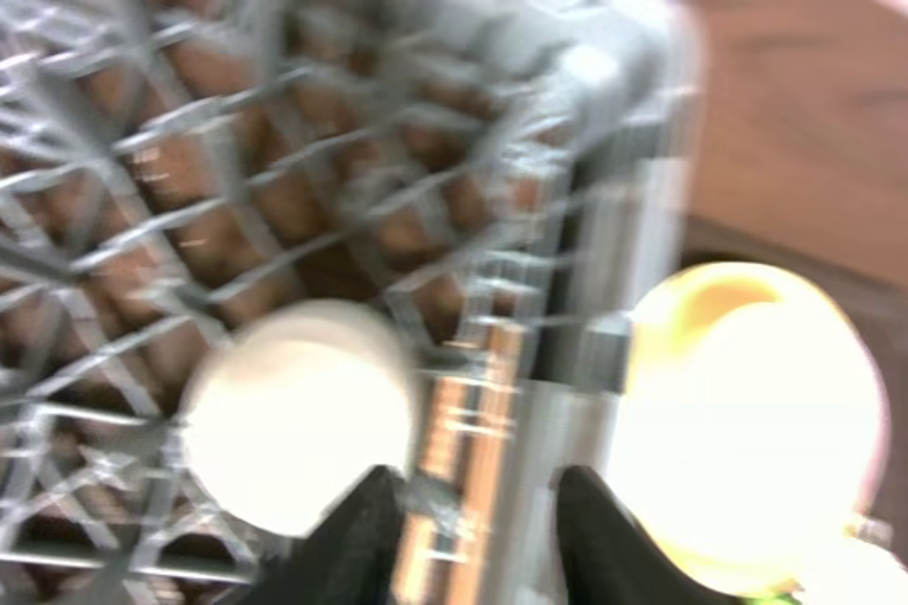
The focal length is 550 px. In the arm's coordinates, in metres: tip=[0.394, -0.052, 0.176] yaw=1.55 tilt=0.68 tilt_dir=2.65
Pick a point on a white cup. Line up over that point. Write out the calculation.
White cup: pixel (300, 412)
Going straight down, the gripper lands at: (395, 456)
Gap right in the image ≈ -0.025 m
Gap up in the image ≈ 0.011 m
Image right, in the arm's axes = (cos(yaw), sin(yaw)) = (cos(1.55), sin(1.55)) = (0.021, 1.000)
Image up, in the arm's axes = (-sin(yaw), cos(yaw)) = (-1.000, 0.021)
Move = gap right × image right + gap up × image up = -0.025 × (0.021, 1.000) + 0.011 × (-1.000, 0.021) = (-0.012, -0.025) m
Target = tip + move = (0.394, -0.052) + (-0.012, -0.025) = (0.382, -0.077) m
Distance to move = √((-0.012)² + (-0.025)²) = 0.028 m
Lined up before the move (within 0.02 m)? 0.028 ≥ 0.02, so no
